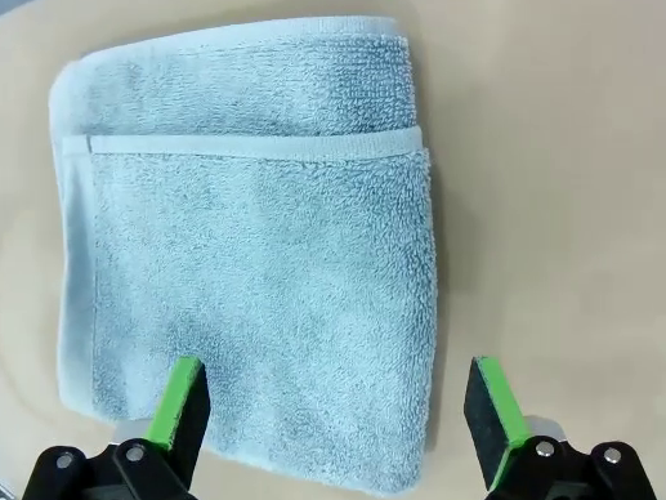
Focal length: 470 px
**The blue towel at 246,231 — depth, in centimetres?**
17.4 cm.

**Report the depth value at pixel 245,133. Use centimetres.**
15.9 cm.

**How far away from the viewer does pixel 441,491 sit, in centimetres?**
21.1 cm.

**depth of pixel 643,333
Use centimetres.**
14.7 cm.

